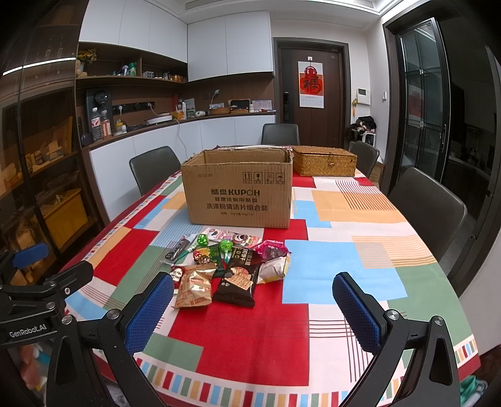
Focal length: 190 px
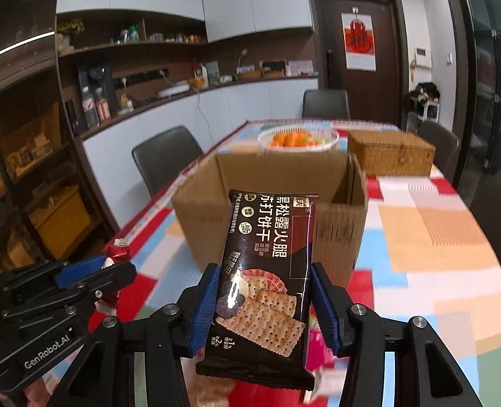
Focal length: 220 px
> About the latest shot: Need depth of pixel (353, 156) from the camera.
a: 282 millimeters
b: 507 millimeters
a
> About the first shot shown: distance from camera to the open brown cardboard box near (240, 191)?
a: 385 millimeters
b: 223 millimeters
a
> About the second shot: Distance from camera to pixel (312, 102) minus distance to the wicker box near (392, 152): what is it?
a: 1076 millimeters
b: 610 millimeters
a
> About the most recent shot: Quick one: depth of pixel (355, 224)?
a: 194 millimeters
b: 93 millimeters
a
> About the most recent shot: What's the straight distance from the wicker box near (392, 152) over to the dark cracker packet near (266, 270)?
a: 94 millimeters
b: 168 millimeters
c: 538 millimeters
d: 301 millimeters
c
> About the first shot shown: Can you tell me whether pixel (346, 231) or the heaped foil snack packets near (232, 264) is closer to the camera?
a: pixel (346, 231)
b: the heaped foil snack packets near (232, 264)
b
